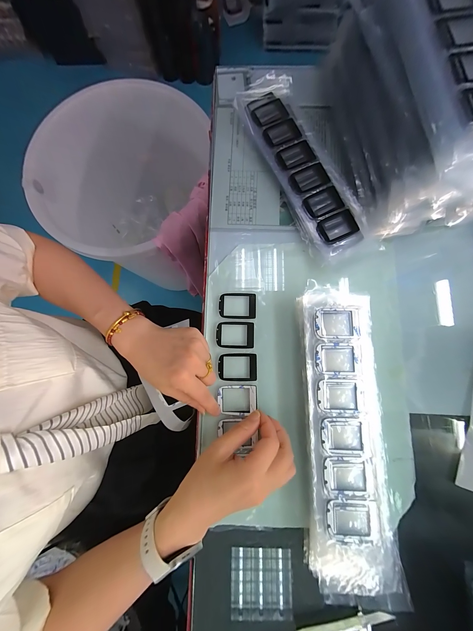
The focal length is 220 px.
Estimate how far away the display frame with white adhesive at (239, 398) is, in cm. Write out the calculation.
Edge pixels: (217, 400), (256, 400)
True size ≈ 5.0 cm
Size in the image = 256 - 217 = 39 px
Depth = focal length × true size / size in the image = 220 × 5.0 / 39 = 28.2 cm
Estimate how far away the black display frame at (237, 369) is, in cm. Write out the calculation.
Edge pixels: (217, 367), (256, 367)
True size ≈ 5.2 cm
Size in the image = 256 - 217 = 39 px
Depth = focal length × true size / size in the image = 220 × 5.2 / 39 = 29.3 cm
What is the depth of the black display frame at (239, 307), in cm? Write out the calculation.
Edge pixels: (218, 306), (256, 306)
True size ≈ 5.3 cm
Size in the image = 256 - 218 = 38 px
Depth = focal length × true size / size in the image = 220 × 5.3 / 38 = 30.7 cm
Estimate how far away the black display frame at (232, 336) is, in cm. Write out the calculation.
Edge pixels: (216, 335), (254, 335)
True size ≈ 5.2 cm
Size in the image = 254 - 216 = 38 px
Depth = focal length × true size / size in the image = 220 × 5.2 / 38 = 30.1 cm
